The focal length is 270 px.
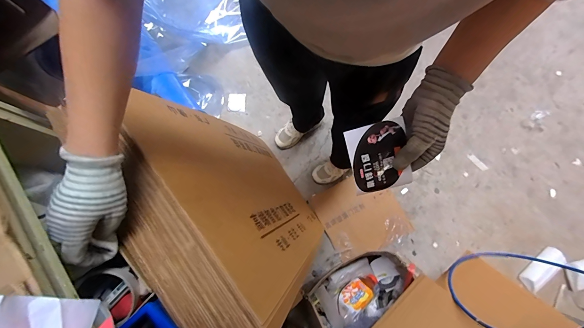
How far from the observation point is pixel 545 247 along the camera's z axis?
1.154 meters

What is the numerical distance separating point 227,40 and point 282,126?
1.802ft

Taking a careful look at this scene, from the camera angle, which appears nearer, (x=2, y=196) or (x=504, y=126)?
(x=2, y=196)

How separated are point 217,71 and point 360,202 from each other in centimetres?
97.9

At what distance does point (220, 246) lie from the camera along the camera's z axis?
39.8 centimetres

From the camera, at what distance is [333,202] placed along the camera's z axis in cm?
125.3

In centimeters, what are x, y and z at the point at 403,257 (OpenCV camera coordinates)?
(48.8, 41.0, 119.8)

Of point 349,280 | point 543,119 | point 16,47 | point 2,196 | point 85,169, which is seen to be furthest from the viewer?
point 543,119

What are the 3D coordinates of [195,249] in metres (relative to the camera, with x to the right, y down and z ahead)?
(-0.134, 0.119, 0.380)

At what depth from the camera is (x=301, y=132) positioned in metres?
1.280

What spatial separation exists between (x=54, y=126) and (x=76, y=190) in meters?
0.176

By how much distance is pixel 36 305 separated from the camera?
0.190 m

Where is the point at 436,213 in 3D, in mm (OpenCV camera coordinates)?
(653, 222, 1238)

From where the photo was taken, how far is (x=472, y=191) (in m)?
1.248

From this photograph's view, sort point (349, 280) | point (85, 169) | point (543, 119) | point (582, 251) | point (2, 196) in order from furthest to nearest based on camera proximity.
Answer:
point (543, 119)
point (582, 251)
point (349, 280)
point (85, 169)
point (2, 196)

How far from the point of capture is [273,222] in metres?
0.637

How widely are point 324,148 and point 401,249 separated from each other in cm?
56.7

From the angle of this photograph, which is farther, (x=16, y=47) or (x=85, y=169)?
(x=16, y=47)

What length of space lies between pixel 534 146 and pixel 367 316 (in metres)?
1.094

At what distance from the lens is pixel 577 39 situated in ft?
4.492

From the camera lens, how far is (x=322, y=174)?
1227 mm

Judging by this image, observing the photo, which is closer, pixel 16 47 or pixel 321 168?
pixel 16 47

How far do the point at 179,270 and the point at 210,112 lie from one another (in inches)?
42.77
